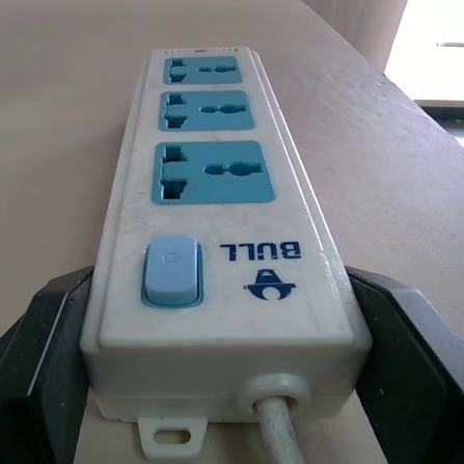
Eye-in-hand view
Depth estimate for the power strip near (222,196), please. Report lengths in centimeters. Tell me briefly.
In this image, the depth of the power strip near (222,196) is roughly 11.0 centimeters.
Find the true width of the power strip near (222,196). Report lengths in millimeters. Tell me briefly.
Measured across, the power strip near (222,196) comes to 59 millimeters.
